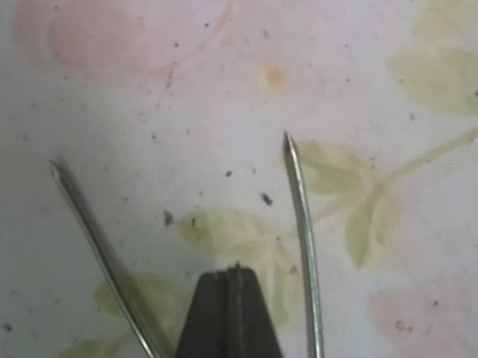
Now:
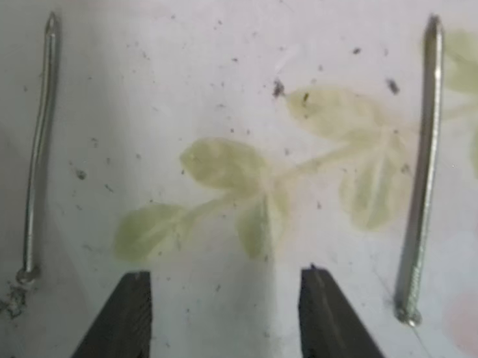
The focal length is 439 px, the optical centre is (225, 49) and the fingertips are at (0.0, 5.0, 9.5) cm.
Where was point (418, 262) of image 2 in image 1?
[319, 354]
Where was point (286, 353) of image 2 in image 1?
out of view
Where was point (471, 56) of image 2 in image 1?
[327, 161]
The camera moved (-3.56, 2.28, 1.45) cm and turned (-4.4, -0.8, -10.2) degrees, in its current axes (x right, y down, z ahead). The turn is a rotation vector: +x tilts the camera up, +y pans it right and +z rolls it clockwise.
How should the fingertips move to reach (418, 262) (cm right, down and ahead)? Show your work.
Same point in image 1: (319, 354)
Lens distortion: small
Corrected for the turn = (319, 354) rotated by (4.4, 0.8, 10.2) degrees = (271, 319)
Disparity in x = 271 - 418 = -147 px
Pixels from centre = 271 - 225 = 46 px
Depth = (focal length × move right - pixels from centre × move ahead) / disparity = (439 × (-3.56) - 46 × 1.45) / (-147) = (-1562.84 - 66.7) / (-147) = -1629.54 / (-147) = 11.1 cm
Right of the camera ≈ 4.9 cm
Down from the camera ≈ 5.1 cm
Offset = (right, down, depth) - fingertips = (4.9, 5.1, 11.1) - (0.0, 5.0, 9.5) = (4.9, 0.1, 1.6) cm
Would closing now pinch that exact spot? maybe
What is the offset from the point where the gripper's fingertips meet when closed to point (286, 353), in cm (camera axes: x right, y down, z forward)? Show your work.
Same point in image 1: out of view, so can't triangulate
Estimated depth ≈ 12.7 cm
Right of the camera ≈ 1.8 cm
Down from the camera ≈ 8.3 cm
Offset = (right, down, depth) - fingertips = (1.8, 8.3, 12.7) - (0.0, 5.0, 9.5) = (1.8, 3.3, 3.2) cm
Would closing now pinch that exact spot? no
